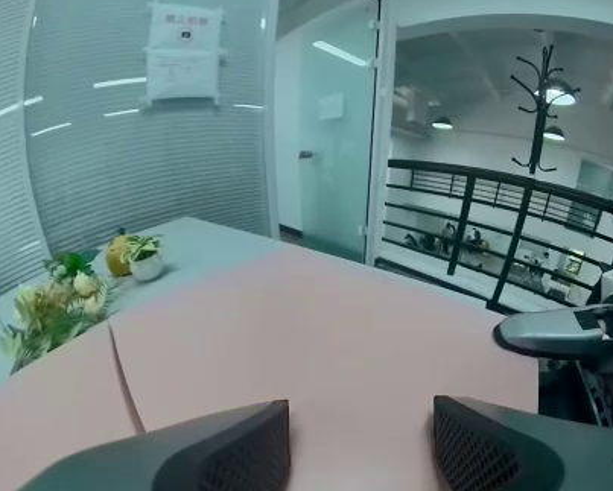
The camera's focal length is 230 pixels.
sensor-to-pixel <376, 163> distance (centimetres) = 182
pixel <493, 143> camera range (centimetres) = 302
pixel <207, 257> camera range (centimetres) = 48
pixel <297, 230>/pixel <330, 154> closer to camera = pixel <330, 154>
